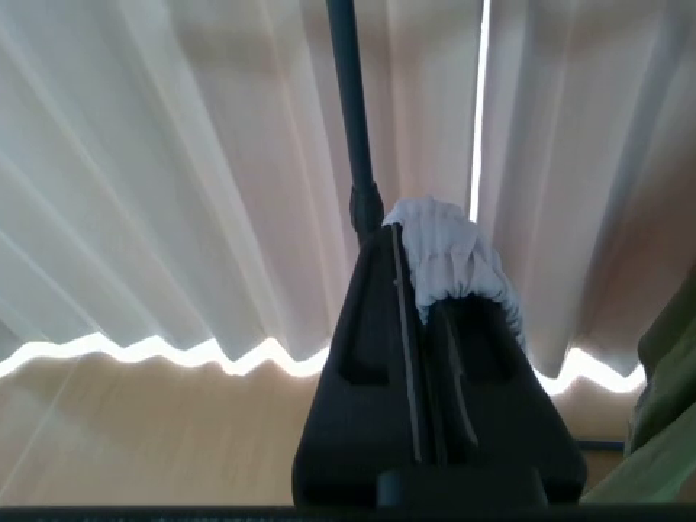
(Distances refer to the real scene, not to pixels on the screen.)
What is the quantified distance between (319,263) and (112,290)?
51.7cm

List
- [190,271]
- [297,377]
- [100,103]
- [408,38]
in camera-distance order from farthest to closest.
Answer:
[297,377], [190,271], [100,103], [408,38]

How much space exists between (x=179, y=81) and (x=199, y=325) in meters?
0.670

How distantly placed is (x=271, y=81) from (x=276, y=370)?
2.683ft

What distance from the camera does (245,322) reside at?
3.715 feet

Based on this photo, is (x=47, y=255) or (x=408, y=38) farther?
(x=47, y=255)

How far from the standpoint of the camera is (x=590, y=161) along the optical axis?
2.185 feet

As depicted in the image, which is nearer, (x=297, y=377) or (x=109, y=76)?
(x=109, y=76)

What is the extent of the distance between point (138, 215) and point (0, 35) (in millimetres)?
329

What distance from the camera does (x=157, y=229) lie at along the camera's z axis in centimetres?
90.9

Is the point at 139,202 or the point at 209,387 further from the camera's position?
the point at 209,387

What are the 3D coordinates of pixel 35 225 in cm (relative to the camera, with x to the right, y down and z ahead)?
(-61.5, -7.0, 96.0)

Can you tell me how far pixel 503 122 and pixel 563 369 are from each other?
76.3 cm

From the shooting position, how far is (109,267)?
103.7 cm

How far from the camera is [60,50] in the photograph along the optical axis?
2.129 feet

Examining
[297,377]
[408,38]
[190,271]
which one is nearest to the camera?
[408,38]

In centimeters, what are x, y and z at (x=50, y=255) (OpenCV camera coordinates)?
(-63.3, -1.0, 103.4)

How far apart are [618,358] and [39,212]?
4.212ft

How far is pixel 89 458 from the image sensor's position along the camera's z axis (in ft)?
3.879

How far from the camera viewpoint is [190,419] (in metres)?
1.208

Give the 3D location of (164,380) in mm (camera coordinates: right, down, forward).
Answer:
(-490, 323, 1290)

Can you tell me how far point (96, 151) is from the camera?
779 millimetres

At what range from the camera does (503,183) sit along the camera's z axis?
703 millimetres
